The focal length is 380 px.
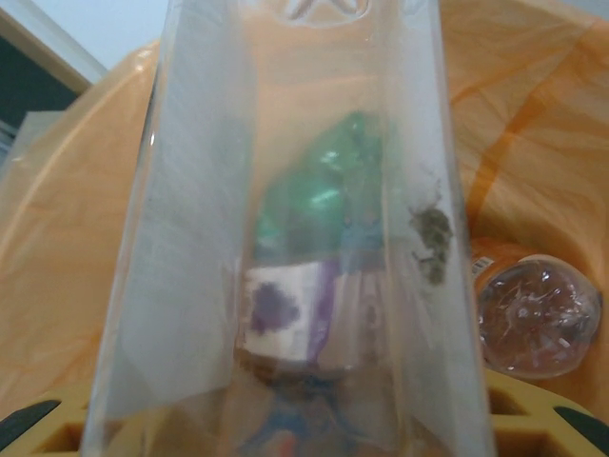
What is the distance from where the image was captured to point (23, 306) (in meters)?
0.167

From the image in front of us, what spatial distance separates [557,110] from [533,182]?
4.8 centimetres

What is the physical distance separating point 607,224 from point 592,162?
0.025m

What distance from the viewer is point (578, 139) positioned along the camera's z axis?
0.137m

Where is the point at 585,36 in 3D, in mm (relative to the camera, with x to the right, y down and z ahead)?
(87, -58, 114)

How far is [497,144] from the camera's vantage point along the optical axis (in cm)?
18.4

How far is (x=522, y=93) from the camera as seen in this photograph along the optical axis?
148 mm

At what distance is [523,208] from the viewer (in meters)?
0.201

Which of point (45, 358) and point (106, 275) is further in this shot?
point (106, 275)

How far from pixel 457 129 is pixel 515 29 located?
6.9 centimetres

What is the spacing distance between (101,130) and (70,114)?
0.014 meters

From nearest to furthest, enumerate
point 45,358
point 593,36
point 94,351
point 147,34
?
point 593,36
point 45,358
point 94,351
point 147,34

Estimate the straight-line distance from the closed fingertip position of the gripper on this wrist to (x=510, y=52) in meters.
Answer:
0.133

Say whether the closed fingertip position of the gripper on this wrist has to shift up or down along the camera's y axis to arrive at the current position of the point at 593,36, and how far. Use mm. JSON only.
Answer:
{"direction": "up", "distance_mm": 91}

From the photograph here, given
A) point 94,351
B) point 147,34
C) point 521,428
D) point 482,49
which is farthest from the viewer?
point 147,34

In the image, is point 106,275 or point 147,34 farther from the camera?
point 147,34

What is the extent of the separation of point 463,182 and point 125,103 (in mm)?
198

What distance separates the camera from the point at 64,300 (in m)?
0.185

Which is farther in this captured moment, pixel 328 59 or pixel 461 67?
pixel 328 59

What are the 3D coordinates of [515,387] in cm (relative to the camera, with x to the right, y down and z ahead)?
(4.0, 3.0, 6.9)

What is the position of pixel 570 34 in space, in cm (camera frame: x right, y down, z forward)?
(8.5, -6.1, 11.8)

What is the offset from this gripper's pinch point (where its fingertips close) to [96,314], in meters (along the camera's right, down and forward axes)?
(-0.112, 0.014, 0.107)

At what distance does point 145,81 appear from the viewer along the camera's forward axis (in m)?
0.179

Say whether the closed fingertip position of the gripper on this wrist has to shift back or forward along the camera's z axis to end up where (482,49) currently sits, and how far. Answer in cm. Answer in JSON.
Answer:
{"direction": "forward", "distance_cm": 5.3}

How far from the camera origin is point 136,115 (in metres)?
0.188

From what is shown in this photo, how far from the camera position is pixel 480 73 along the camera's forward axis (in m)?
0.157
